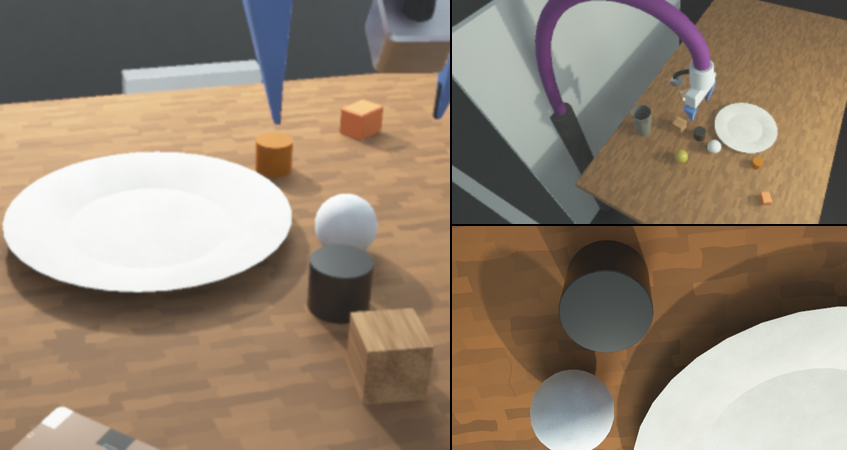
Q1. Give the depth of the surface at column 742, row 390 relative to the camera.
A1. ~25.1 cm

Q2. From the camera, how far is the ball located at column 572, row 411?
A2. ~21.0 cm

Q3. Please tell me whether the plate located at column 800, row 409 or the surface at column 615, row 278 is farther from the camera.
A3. The plate located at column 800, row 409

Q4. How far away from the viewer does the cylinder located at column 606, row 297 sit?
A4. ~18.2 cm

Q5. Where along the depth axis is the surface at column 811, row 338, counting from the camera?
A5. ~22.6 cm

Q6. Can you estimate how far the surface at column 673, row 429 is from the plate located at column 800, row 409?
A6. ~7.4 cm

